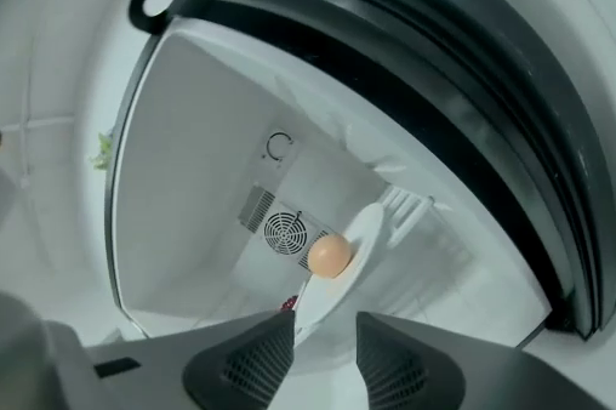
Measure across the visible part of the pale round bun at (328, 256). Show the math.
Real span: about 5.0 cm
Edges: (313, 274), (345, 238)
Span in pixels = sqrt((345 - 313)^2 + (274 - 238)^2) = 48 px
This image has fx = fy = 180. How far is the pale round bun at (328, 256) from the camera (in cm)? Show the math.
Depth = focal length * real span / span in pixels = 180 * 5.0 / 48 = 18.8 cm
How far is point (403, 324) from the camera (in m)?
0.081
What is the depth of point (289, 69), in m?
0.078
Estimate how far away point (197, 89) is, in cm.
12.7
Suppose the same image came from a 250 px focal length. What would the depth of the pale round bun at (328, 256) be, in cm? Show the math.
Depth = focal length * real span / span in pixels = 250 * 5.0 / 48 = 26.0 cm
